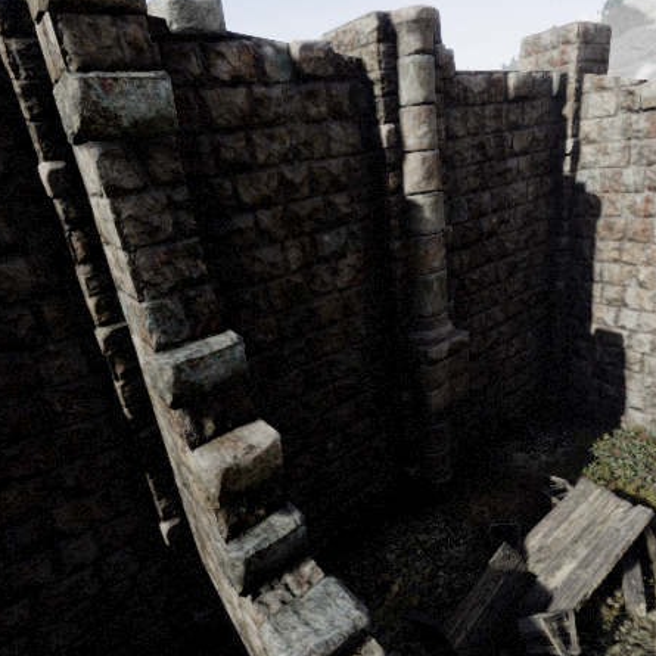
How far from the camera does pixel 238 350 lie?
4.94 m

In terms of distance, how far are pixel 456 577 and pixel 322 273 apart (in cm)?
534

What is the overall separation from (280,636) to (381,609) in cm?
348

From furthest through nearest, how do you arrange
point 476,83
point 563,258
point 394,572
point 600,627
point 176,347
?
point 563,258 → point 476,83 → point 394,572 → point 600,627 → point 176,347

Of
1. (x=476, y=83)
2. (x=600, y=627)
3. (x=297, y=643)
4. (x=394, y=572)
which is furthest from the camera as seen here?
(x=476, y=83)

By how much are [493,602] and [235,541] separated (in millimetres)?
4061

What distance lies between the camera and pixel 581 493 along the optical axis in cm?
742

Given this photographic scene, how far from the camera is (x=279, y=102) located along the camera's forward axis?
6.41m

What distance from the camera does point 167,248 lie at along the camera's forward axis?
190 inches

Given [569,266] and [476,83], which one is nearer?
[476,83]

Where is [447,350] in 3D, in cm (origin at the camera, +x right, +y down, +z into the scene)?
(208, 39, 791)

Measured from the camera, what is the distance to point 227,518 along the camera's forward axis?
15.9 ft

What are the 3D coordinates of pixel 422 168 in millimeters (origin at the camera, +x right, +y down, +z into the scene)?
(1461, -2386, 7195)

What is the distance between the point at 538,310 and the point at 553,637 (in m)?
7.21

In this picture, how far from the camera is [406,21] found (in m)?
6.63

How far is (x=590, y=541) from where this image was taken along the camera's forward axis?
6.48 metres

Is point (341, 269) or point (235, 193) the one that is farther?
point (341, 269)

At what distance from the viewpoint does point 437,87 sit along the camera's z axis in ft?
24.3

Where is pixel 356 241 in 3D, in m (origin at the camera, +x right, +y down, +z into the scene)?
(0.48, -1.33, 7.46)

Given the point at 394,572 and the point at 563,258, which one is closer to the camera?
the point at 394,572

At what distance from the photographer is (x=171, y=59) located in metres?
5.67

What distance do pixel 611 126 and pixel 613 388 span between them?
18.6 ft

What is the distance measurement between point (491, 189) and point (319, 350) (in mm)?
4684
